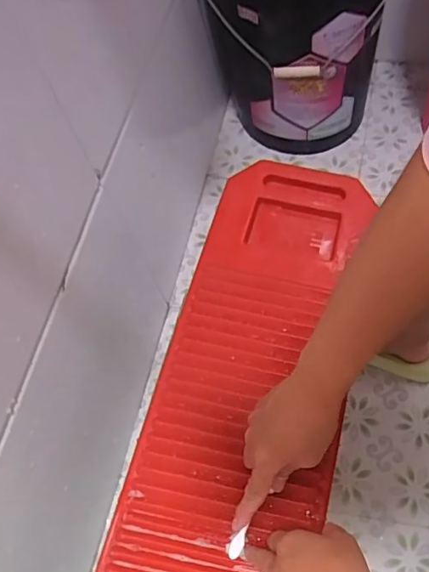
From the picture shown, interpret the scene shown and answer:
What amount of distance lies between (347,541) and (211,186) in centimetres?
83.6

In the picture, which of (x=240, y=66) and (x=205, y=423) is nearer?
(x=205, y=423)

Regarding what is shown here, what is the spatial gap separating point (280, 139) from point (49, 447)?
2.384ft

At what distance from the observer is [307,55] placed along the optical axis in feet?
2.821

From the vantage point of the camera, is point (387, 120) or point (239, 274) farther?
point (387, 120)

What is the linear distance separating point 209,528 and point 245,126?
2.879 feet

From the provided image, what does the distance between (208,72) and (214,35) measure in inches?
4.26

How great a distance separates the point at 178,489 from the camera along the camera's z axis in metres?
0.443

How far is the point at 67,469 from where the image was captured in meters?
0.724

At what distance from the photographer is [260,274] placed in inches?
22.32

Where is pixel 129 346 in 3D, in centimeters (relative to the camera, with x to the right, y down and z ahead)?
(-13.4, 10.5, 81.0)

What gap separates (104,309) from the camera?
77.9cm

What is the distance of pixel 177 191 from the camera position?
0.960 meters

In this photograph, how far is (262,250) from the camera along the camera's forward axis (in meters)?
0.594

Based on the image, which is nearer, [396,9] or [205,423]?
[205,423]

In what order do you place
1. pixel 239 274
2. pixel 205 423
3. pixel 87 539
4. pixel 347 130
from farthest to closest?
1. pixel 347 130
2. pixel 87 539
3. pixel 239 274
4. pixel 205 423

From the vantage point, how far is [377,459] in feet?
2.225

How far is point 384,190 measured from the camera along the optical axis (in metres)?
0.974

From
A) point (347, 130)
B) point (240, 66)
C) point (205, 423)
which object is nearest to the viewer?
point (205, 423)

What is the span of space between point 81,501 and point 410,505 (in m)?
0.496

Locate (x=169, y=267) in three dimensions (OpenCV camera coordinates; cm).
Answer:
(-7.7, -2.6, 93.0)

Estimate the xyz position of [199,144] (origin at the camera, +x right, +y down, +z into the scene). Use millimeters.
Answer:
(-21, -279, 1075)

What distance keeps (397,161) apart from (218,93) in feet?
1.291
